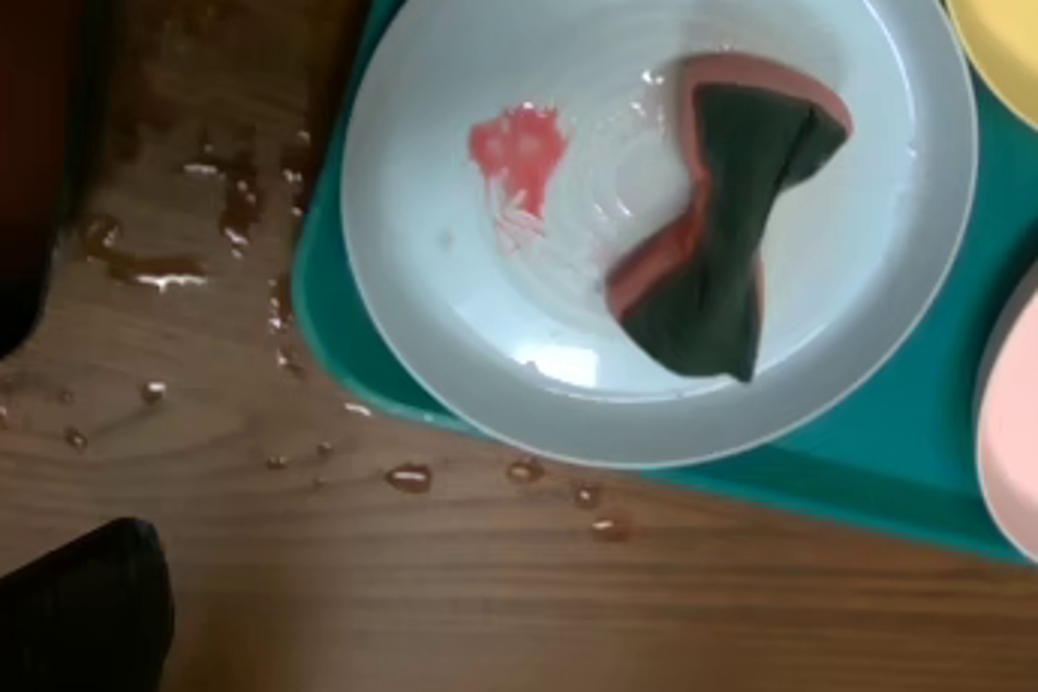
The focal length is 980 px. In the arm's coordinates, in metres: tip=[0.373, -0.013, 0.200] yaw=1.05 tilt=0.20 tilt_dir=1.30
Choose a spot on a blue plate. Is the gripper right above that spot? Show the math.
Blue plate: at (552, 43)
Where the gripper would land: (505, 71)
Error right in the picture ~ 0.014 m
Error up in the picture ~ 0.008 m
Picture right, in the arm's axes = (cos(yaw), sin(yaw)) = (cos(1.05), sin(1.05)) = (0.498, 0.867)
Picture up, in the arm's axes = (-sin(yaw), cos(yaw)) = (-0.867, 0.498)
Move = error right * picture right + error up * picture up = 0.014 * (0.498, 0.867) + 0.008 * (-0.867, 0.498) = (0.000, 0.016) m
Target = tip + move = (0.373, -0.013) + (0.000, 0.016) = (0.373, 0.003) m
Distance to move = sqrt(0.000**2 + 0.016**2) = 0.016 m
Lined up (within 0.02 m)? 0.016 < 0.02, so yes
